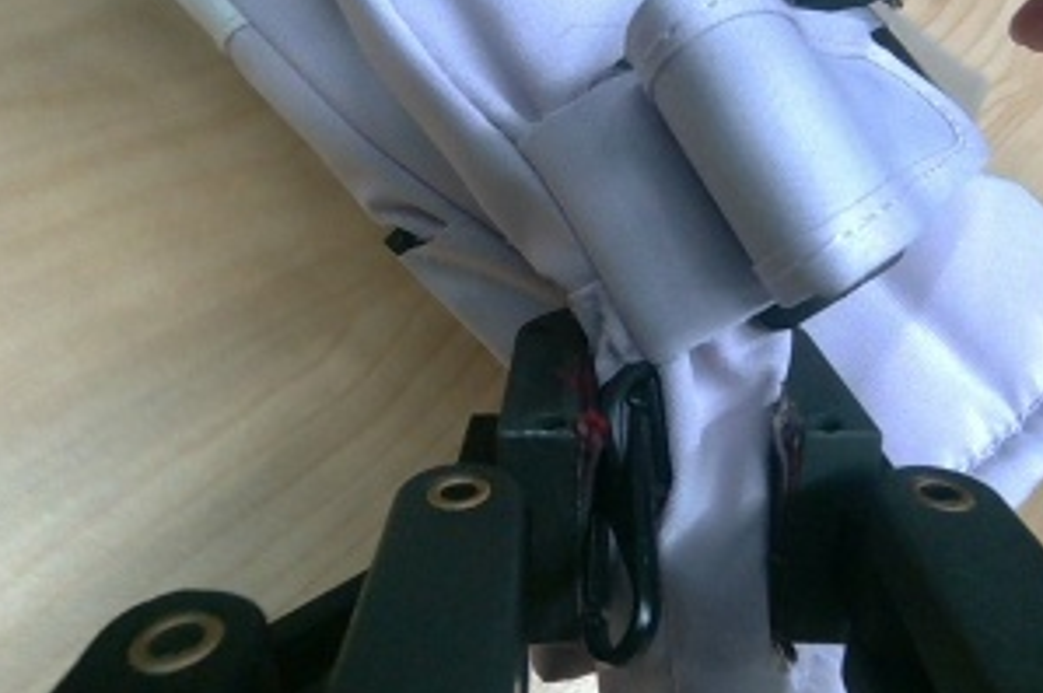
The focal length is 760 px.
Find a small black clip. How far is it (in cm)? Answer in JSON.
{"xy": [628, 481], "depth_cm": 8.6}
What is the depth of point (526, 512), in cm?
7.3
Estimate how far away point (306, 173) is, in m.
0.196
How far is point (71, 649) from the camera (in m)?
0.139
